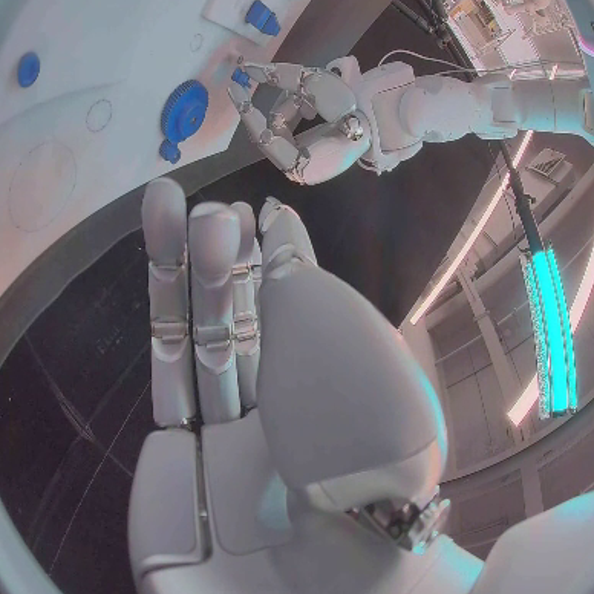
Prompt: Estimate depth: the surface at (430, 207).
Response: Around 85.9 centimetres

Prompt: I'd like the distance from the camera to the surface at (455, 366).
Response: Around 207.0 centimetres

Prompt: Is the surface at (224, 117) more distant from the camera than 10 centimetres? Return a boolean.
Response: True

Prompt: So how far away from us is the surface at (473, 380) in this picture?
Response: Around 178.3 centimetres

